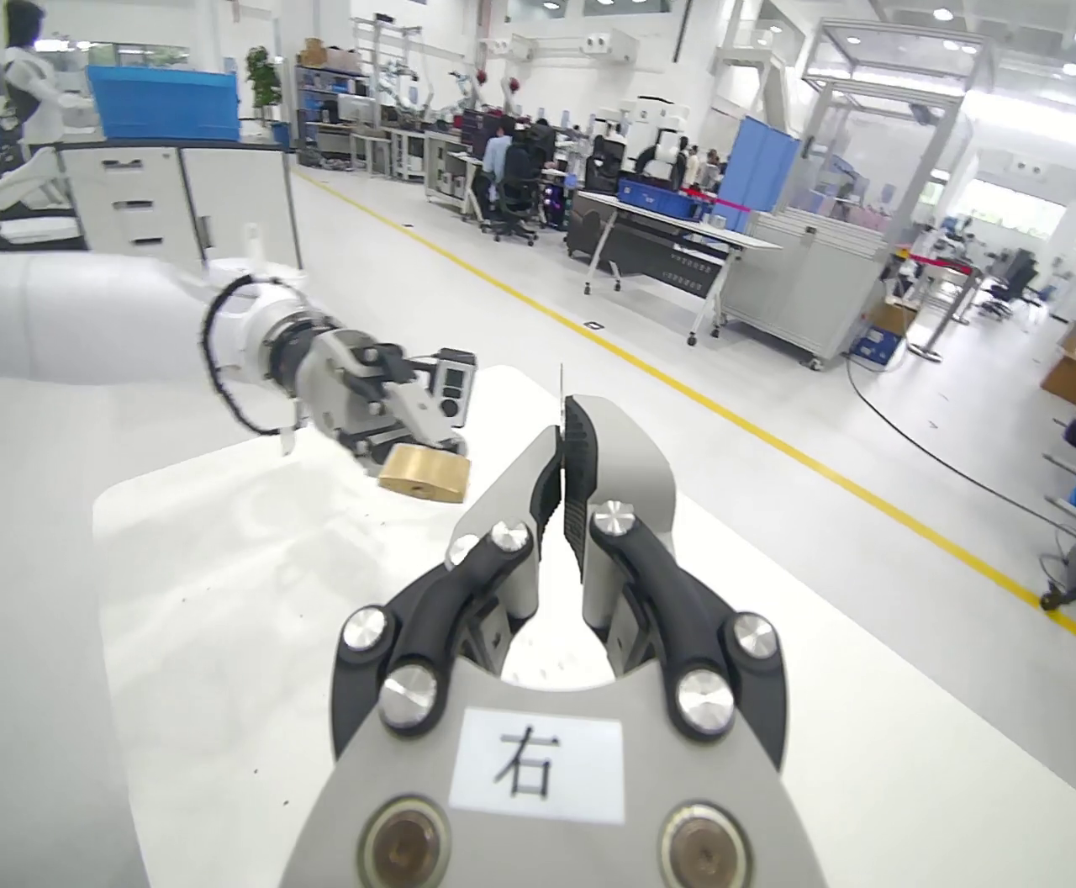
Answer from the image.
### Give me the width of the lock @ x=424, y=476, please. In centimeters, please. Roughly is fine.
My estimate is 3 cm.

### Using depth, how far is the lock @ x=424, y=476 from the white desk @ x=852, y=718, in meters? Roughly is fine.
Approximately 0.44 m.

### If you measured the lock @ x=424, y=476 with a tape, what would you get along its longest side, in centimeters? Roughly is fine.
I make the lock @ x=424, y=476 about 4 cm.

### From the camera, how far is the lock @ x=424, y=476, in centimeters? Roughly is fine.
The depth is 21 cm.

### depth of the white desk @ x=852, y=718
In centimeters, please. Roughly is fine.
Depth: 34 cm.

